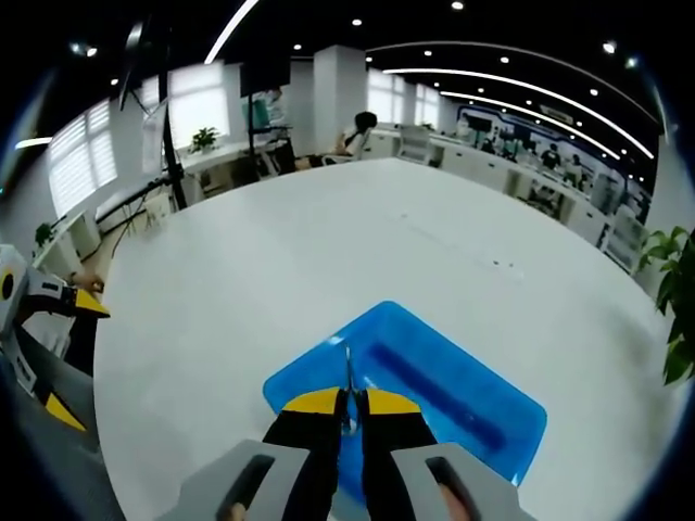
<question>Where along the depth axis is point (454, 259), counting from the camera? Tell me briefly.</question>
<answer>The camera is separated from point (454, 259) by 32.8 centimetres.</answer>
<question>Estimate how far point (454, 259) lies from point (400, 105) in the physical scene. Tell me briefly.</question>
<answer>Going straight from point (400, 105) to point (454, 259) covers 611.9 centimetres.</answer>
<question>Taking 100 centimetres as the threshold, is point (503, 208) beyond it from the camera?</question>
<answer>No.</answer>
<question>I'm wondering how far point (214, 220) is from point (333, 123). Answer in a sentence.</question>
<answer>A string stretched from point (333, 123) to point (214, 220) would measure 391.6 centimetres.</answer>
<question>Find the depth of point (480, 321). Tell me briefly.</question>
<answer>The scene depth at point (480, 321) is 23.4 centimetres.</answer>
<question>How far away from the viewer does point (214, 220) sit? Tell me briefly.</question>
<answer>Point (214, 220) lies at roughly 43.2 centimetres from the camera.</answer>
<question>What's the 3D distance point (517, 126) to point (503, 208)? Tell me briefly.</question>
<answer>Between point (517, 126) and point (503, 208), the distance is 527.0 centimetres.</answer>
